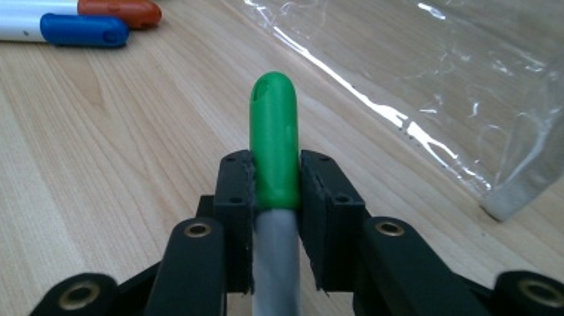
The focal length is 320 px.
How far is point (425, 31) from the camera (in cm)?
19.7
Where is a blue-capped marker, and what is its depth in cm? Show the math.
Location: (71, 31)
Edge pixels: (31, 40), (32, 14)
Size in the image = √((32 − 31)² + (40 − 14)²) = 26 px
Real size ≈ 1.5 cm
Distance from the camera = focal length × real size ÷ size in the image = 320 × 1.5 ÷ 26 = 18.5 cm
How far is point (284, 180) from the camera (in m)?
0.093
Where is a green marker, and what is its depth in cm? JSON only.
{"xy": [273, 146], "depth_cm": 9.9}
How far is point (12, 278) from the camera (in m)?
0.125
